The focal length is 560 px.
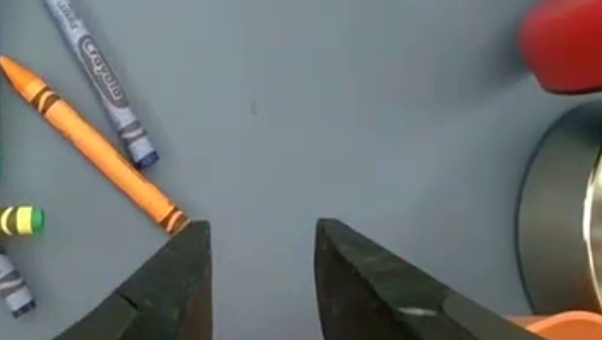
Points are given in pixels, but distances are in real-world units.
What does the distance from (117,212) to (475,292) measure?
14.8 cm

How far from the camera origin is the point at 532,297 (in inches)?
9.75

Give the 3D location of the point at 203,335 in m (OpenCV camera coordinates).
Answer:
(-0.015, 0.026, 0.086)

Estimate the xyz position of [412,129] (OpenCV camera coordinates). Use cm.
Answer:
(4.4, -1.7, 23.9)

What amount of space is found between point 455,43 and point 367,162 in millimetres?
68

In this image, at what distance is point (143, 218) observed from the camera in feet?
0.63

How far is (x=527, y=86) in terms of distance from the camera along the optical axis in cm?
26.4

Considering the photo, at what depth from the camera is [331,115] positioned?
22.6 cm

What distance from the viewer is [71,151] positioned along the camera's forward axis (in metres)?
0.18

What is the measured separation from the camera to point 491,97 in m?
0.26

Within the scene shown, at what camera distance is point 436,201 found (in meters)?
0.24

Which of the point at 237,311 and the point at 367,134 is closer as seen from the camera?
the point at 237,311

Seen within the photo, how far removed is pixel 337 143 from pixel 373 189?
2.3cm

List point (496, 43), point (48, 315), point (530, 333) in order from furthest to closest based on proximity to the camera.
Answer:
point (496, 43) → point (48, 315) → point (530, 333)

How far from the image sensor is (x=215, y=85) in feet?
0.68

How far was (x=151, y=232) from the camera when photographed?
19.3cm

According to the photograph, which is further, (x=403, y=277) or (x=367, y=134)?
(x=367, y=134)

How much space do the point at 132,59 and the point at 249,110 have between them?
0.05m

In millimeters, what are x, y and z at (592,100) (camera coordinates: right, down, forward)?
(128, -31, 274)

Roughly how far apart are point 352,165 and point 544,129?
95 millimetres

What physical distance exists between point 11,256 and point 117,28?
8.9 centimetres

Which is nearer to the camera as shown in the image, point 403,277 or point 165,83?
point 403,277

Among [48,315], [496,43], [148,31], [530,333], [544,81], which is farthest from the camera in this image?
[496,43]
